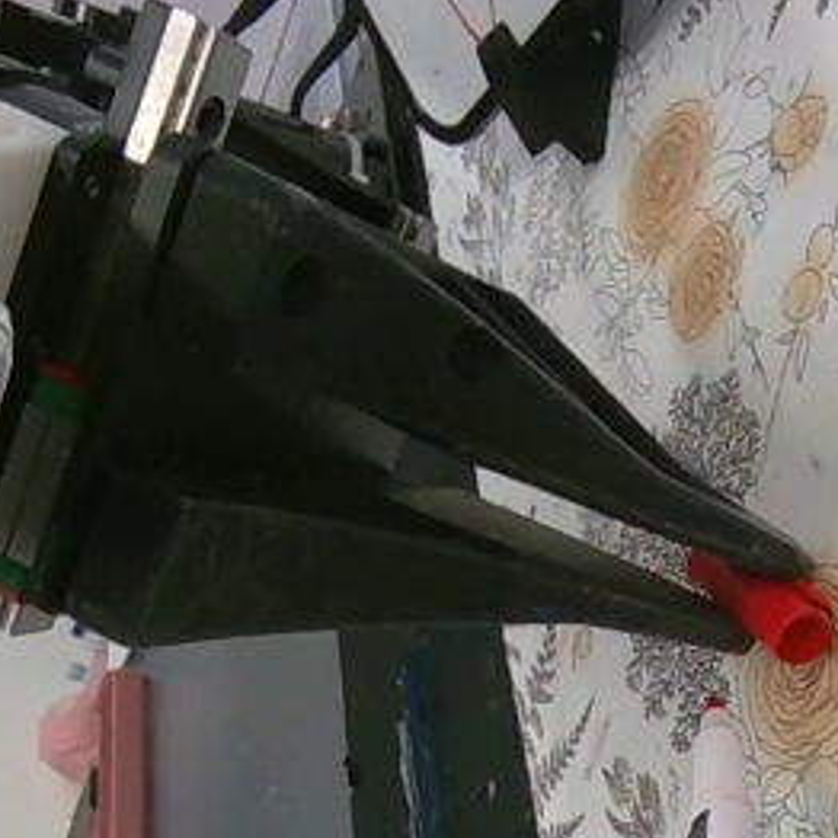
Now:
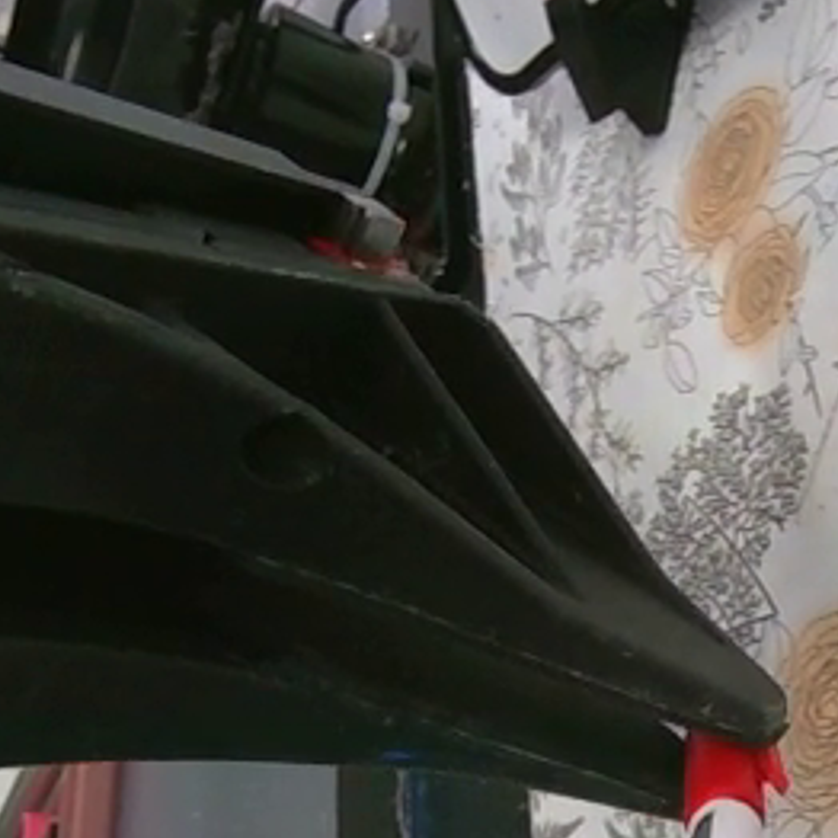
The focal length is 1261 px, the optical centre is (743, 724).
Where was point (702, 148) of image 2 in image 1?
[638, 166]
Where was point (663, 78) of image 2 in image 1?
[596, 107]
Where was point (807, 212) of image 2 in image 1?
[739, 205]
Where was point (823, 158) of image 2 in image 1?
[749, 153]
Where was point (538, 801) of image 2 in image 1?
[542, 805]
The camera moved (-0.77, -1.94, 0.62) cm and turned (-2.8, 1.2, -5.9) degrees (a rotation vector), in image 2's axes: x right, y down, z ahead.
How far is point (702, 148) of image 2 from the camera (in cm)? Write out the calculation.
In image 1: (638, 166)
Lens distortion: small
Without the rotation = (638, 166) rotated by (2.8, -1.2, 5.9) degrees = (671, 80)
Shift in y = 80 − 148 = -68 px
Pixels from centre = 80 − 724 = -644 px
Depth = (focal length × move down − pixels from centre × move ahead) / shift = (1261 × (-1.94) − (-644) × 0.62) / (-68) = (-2446.34 − (-399.28)) / (-68) = -2047.06 / (-68) = 30.1 cm
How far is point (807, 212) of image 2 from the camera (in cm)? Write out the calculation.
In image 1: (739, 205)
Lens distortion: small
Without the rotation = (739, 205) rotated by (2.8, -1.2, 5.9) degrees = (770, 133)
Shift in y = 133 − 212 = -79 px
Pixels from centre = 133 − 724 = -591 px
Depth = (focal length × move down − pixels from centre × move ahead) / shift = (1261 × (-1.94) − (-591) × 0.62) / (-79) = (-2446.34 − (-366.42)) / (-79) = -2079.92 / (-79) = 26.3 cm
